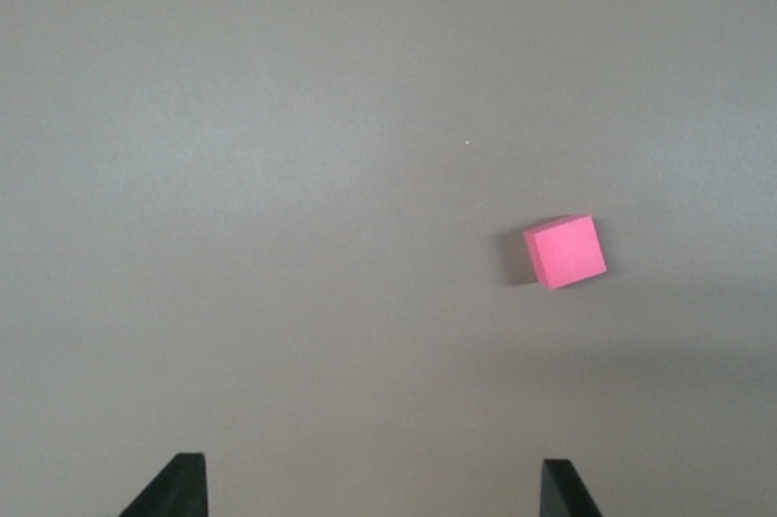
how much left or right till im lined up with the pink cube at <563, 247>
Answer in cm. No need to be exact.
16 centimetres right to line up with the pink cube at <563, 247>.
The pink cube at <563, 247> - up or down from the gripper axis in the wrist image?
Up, as the camera sees it.
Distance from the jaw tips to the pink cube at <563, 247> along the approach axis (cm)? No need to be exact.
I'd say 41 centimetres.
